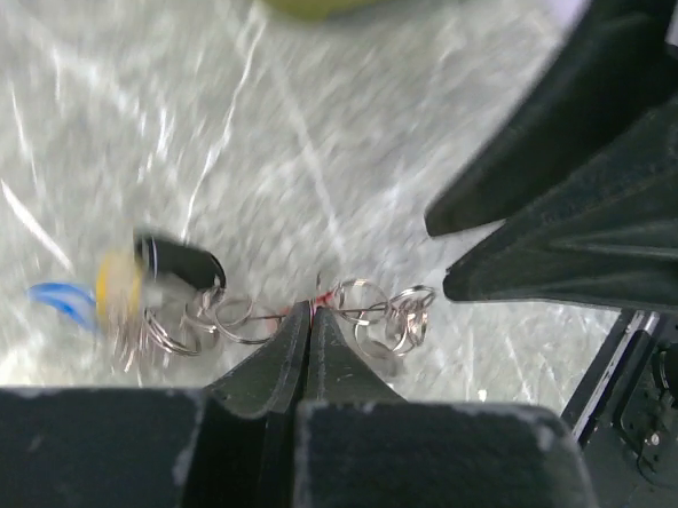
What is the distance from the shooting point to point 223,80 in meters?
0.34

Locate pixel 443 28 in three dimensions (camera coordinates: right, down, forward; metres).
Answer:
(0.107, -0.232, 0.462)

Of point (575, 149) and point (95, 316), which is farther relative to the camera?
point (95, 316)

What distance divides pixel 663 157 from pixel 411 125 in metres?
0.31

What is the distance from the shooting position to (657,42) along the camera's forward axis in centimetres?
12.3

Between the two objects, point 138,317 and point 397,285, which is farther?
point 397,285

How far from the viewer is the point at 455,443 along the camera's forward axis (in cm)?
3.2

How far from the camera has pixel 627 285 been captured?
0.445 ft

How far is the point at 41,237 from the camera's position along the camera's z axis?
0.846 ft

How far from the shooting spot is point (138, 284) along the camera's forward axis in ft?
0.90

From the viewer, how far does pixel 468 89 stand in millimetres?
452

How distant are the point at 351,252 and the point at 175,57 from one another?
7.55 inches

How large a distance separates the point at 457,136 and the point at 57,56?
1.073ft

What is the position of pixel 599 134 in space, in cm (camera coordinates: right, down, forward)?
(7.9, -3.6, 13.6)

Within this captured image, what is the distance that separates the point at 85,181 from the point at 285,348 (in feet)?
0.78

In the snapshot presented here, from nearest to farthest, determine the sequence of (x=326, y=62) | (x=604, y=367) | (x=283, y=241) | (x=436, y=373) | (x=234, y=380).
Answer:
(x=234, y=380), (x=283, y=241), (x=436, y=373), (x=326, y=62), (x=604, y=367)

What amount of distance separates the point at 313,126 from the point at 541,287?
0.26 m

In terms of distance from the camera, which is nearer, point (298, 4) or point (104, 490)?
point (104, 490)

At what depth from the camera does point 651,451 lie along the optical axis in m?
0.42

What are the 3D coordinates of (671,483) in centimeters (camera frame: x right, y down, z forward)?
(31.5, 21.8, 42.1)

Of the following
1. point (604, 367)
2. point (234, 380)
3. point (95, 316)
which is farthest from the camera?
point (604, 367)

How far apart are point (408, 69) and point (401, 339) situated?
253 mm

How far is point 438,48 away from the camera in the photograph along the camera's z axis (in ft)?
1.47
